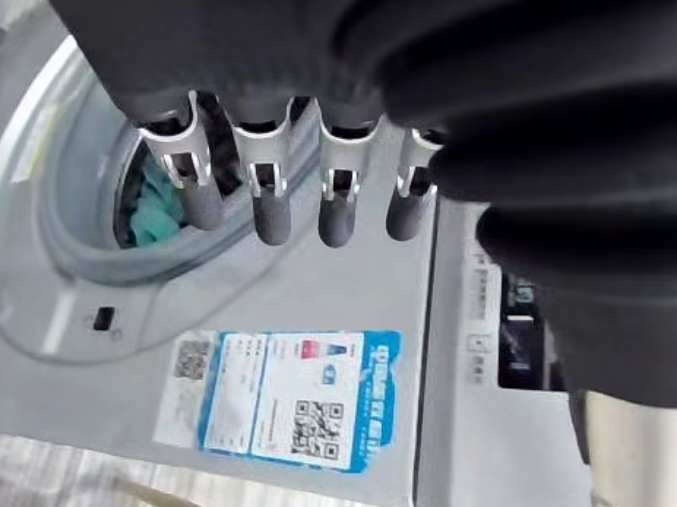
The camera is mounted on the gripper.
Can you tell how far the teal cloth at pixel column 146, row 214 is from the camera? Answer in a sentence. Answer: Judging by eye, the teal cloth at pixel column 146, row 214 is 18.5 inches from the camera.
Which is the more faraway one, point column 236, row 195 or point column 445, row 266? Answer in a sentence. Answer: From the camera's viewpoint, the farther of point column 236, row 195 and point column 445, row 266 is point column 236, row 195.
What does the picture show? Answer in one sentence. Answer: A dark robotic hand with several fingers is in front of a silver-grey front-loading washing machine with a teal cloth inside and a blue-and-white label on its front.
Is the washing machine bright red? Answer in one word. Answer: No
